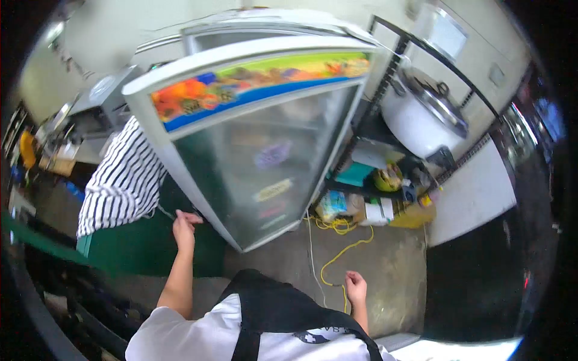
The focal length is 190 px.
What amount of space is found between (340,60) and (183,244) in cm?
52.5

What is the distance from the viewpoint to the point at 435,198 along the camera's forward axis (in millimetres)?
1183

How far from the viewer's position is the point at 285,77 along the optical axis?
247 mm

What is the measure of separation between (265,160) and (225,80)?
241 millimetres

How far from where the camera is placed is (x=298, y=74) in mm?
255

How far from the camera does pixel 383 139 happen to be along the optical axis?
2.496ft

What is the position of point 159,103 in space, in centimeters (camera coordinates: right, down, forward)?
(-15.2, -10.1, 17.3)

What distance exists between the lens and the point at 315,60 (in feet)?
0.802

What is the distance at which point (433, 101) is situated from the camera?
18.54 inches

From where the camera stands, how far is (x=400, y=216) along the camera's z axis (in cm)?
137.8

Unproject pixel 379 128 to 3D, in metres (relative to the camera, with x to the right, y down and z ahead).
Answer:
(0.440, -0.262, 0.734)

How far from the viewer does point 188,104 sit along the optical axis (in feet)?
0.652

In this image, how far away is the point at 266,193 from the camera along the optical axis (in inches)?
22.82

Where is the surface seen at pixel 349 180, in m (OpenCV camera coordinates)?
(0.378, -0.031, 1.007)

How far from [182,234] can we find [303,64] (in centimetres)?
45.0
